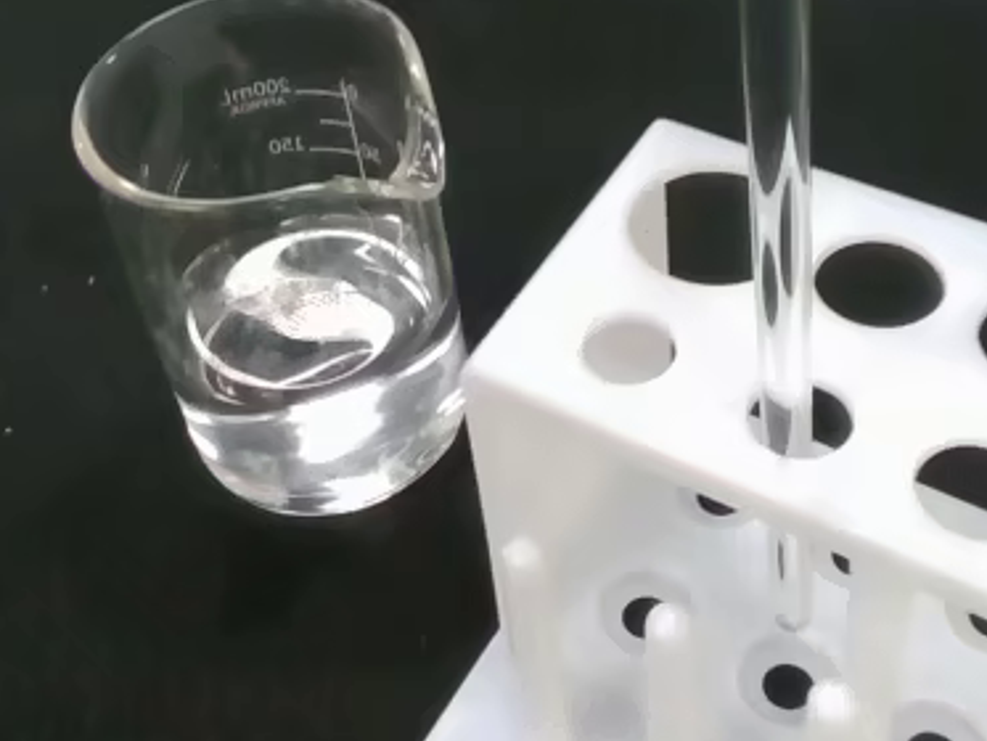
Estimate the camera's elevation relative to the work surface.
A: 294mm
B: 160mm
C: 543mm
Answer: A: 294mm
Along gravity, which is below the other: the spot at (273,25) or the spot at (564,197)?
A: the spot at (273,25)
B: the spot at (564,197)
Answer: B: the spot at (564,197)
